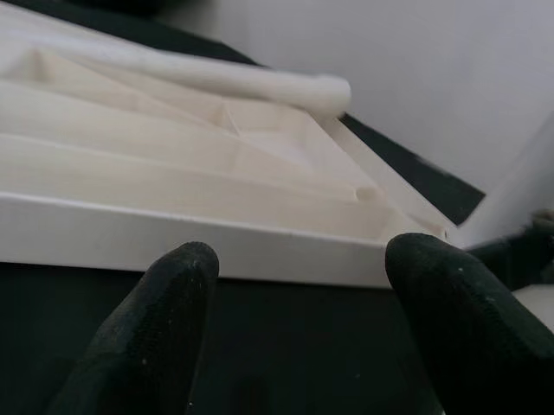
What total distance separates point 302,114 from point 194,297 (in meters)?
0.37

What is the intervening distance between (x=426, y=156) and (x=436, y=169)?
2.09 inches

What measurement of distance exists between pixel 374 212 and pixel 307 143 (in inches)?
6.70

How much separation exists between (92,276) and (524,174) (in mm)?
254

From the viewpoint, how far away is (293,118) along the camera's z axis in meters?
0.42

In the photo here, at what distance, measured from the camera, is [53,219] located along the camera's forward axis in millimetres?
147

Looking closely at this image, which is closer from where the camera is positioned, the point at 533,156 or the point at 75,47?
the point at 533,156

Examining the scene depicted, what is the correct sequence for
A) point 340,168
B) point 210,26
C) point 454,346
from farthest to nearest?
point 210,26 → point 340,168 → point 454,346

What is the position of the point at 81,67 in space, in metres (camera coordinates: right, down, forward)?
(-0.171, -0.118, 0.298)

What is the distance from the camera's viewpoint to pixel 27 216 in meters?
0.14

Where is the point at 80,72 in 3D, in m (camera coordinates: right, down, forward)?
(-0.170, -0.114, 0.295)

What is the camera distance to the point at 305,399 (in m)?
0.15

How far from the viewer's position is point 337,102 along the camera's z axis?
16.92 inches

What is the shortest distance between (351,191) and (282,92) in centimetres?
20.0

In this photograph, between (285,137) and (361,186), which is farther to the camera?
(285,137)

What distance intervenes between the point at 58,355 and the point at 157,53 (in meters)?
0.34

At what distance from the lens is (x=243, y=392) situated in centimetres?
14.3

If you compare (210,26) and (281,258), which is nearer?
(281,258)

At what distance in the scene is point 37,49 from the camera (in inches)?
11.77

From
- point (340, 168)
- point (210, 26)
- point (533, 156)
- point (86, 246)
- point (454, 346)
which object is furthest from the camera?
point (210, 26)

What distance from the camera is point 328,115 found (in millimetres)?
440

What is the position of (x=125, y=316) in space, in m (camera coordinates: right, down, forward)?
(-0.029, 0.020, 0.065)

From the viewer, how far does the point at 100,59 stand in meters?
0.34
